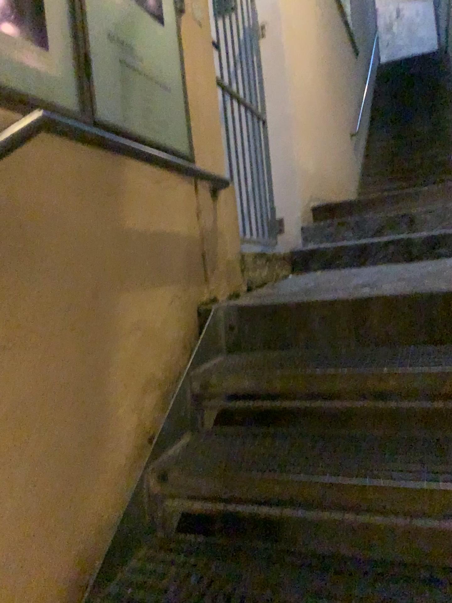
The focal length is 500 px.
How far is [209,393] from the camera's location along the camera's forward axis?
1498mm

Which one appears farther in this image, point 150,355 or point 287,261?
point 287,261

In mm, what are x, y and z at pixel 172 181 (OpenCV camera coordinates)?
(-185, -395, 1751)

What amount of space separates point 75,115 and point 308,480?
41.4 inches

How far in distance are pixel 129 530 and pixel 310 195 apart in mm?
3178

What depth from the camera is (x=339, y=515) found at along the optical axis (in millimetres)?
1094

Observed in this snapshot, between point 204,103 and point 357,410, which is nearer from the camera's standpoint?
point 357,410

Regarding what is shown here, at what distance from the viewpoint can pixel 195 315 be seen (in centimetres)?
188

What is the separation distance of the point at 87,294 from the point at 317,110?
12.5 feet

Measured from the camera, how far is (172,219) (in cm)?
174

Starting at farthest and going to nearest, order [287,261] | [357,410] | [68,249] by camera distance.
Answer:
1. [287,261]
2. [357,410]
3. [68,249]

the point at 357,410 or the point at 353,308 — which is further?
the point at 353,308

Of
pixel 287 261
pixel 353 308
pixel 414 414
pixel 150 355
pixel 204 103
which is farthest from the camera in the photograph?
pixel 287 261

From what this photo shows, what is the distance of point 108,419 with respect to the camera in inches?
50.0

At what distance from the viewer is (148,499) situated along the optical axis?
1234mm

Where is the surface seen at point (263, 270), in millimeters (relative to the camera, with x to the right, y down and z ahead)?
(206, -127, 2670)

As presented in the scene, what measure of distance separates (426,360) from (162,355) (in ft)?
2.57

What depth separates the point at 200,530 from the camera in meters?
1.50

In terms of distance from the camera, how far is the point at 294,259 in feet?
10.2

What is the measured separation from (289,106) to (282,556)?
324cm

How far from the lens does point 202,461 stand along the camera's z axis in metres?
1.29

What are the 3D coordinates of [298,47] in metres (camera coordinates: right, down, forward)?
(0.62, -2.08, 4.22)

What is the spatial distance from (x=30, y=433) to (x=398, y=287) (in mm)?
1658
